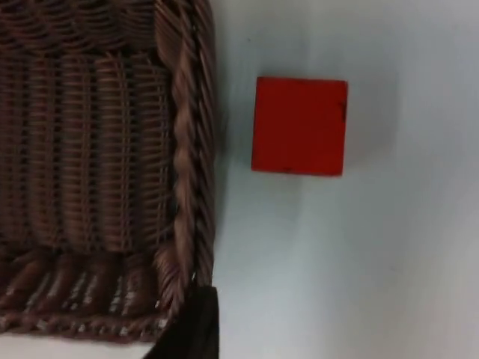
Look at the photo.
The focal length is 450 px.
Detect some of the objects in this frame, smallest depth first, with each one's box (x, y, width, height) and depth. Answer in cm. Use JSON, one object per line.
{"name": "red cube", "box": [251, 77, 97, 99], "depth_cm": 23.7}
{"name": "brown wicker basket", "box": [0, 0, 216, 343], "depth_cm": 28.6}

